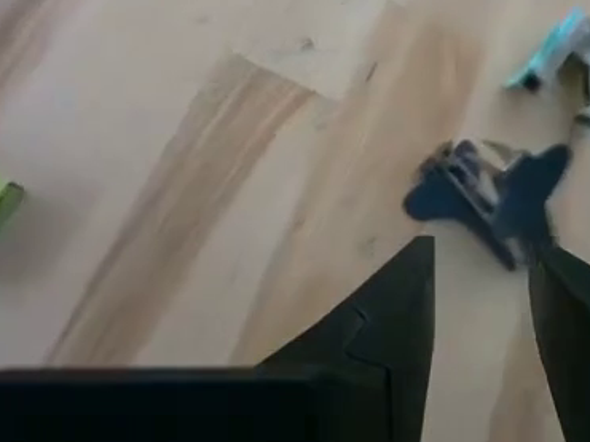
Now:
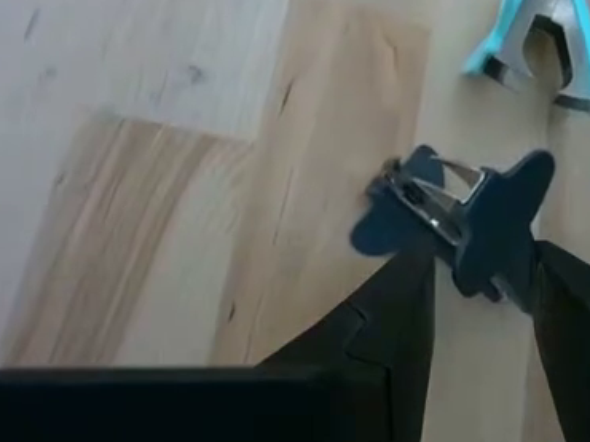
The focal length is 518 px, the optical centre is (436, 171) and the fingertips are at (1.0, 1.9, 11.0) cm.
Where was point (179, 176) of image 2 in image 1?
[281, 113]
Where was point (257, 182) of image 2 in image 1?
[337, 130]
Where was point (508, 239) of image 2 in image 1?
[527, 211]
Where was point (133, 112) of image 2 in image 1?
[257, 60]
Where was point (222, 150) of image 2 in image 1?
[315, 102]
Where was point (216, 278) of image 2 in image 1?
[293, 196]
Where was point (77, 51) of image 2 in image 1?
[226, 10]
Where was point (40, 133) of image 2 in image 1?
[189, 60]
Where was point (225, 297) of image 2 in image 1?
[296, 213]
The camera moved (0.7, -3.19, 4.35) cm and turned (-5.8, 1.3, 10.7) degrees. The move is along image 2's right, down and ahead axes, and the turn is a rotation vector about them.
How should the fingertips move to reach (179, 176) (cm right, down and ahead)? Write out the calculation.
Match in image 1: (281, 113)
Lens distortion: small
Without the rotation = (281, 113) rotated by (5.8, -1.3, -10.7) degrees = (253, 91)
Parallax in y = 91 - 176 = -85 px
Pixels from centre = 91 - 171 = -80 px
Depth = (focal length · move down - pixels from centre · move ahead) / parallax = (518 · (-3.19) - (-80) · 4.35) / (-85) = (-1652.42 - (-348)) / (-85) = -1304.42 / (-85) = 15.3 cm
Right of the camera = (x - centre x) · depth / focal length = (179 - 436) · 15.3 / 518 = -7.6 cm
Down from the camera = (y - centre y) · depth / focal length = (176 - 171) · 15.3 / 518 = 0.1 cm
From the fingertips = (right, down, depth) - fingertips = (-7.6, 0.1, 15.3) - (1.0, 1.9, 11.0) = (-8.6, -1.8, 4.3) cm
Between the fingers? no
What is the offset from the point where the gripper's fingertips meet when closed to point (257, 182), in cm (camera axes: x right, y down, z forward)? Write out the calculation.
Match in image 1: (337, 130)
Lens distortion: small
Without the rotation = (337, 130) rotated by (5.8, -1.3, -10.7) degrees = (313, 97)
Parallax in y = 97 - 182 = -85 px
Pixels from centre = 97 - 171 = -74 px
Depth = (focal length · move down - pixels from centre · move ahead) / parallax = (518 · (-3.19) - (-74) · 4.35) / (-85) = (-1652.42 - (-321.9)) / (-85) = -1330.52 / (-85) = 15.7 cm
Right of the camera = (x - centre x) · depth / focal length = (257 - 436) · 15.7 / 518 = -5.4 cm
Down from the camera = (y - centre y) · depth / focal length = (182 - 171) · 15.7 / 518 = 0.3 cm
From the fingertips = (right, down, depth) - fingertips = (-5.4, 0.3, 15.7) - (1.0, 1.9, 11.0) = (-6.4, -1.6, 4.7) cm
Between the fingers? no
